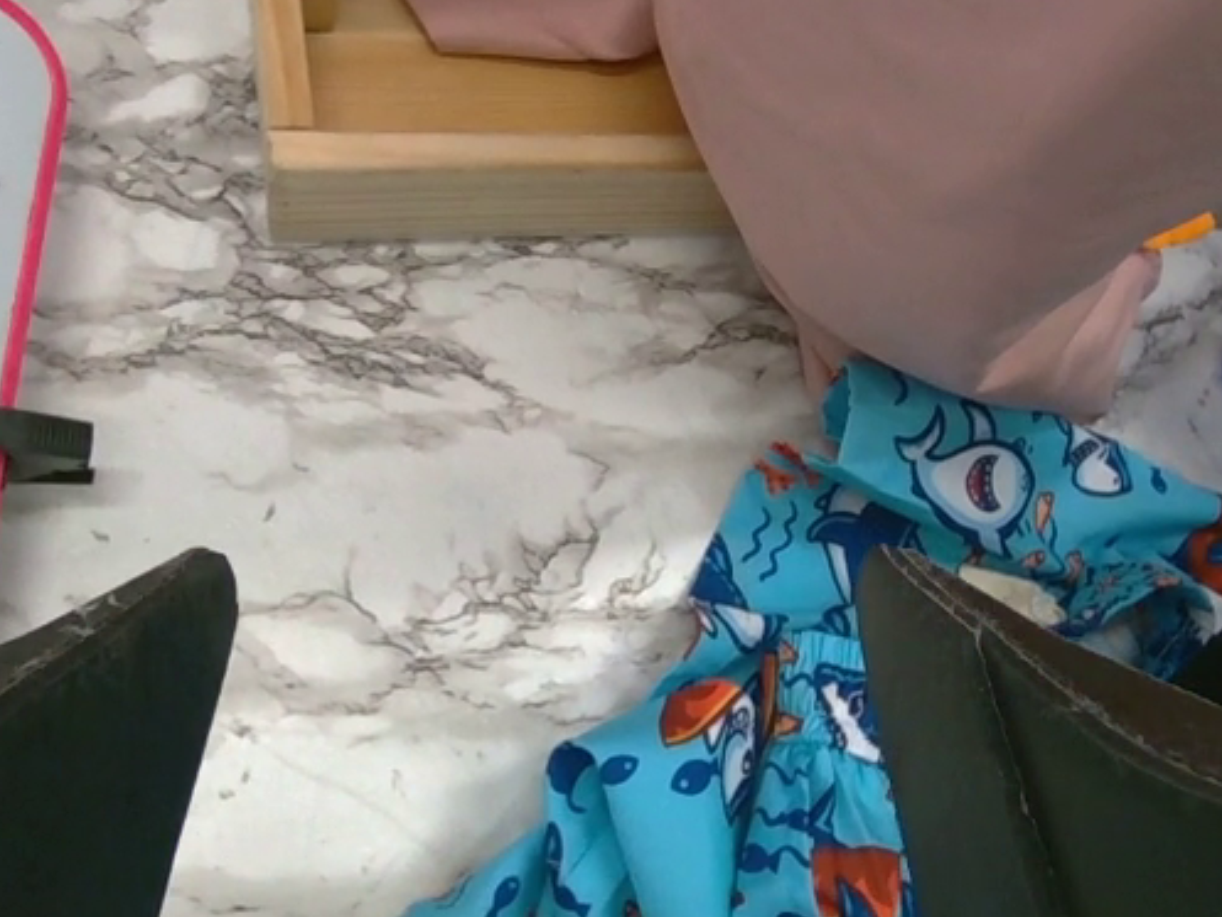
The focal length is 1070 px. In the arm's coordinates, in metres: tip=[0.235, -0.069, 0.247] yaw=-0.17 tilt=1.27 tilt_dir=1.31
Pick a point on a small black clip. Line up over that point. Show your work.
Small black clip: pixel (45, 443)
Spot straight below the gripper: (376, 750)
Offset right in the picture ≈ -0.110 m
Offset up in the picture ≈ 0.083 m
Picture right, in the arm's axes = (cos(yaw), sin(yaw)) = (cos(-0.17), sin(-0.17)) = (0.986, -0.169)
Picture up, in the arm's axes = (-sin(yaw), cos(yaw)) = (0.169, 0.986)
Move = offset right × picture right + offset up × picture up = -0.110 × (0.986, -0.169) + 0.083 × (0.169, 0.986) = (-0.094, 0.100) m
New position = tip + move = (0.235, -0.069) + (-0.094, 0.100) = (0.141, 0.031) m
Distance to move = √((-0.094)² + 0.100²) = 0.137 m
Lined up already (within 0.02 m)? 0.137 ≥ 0.02, so no
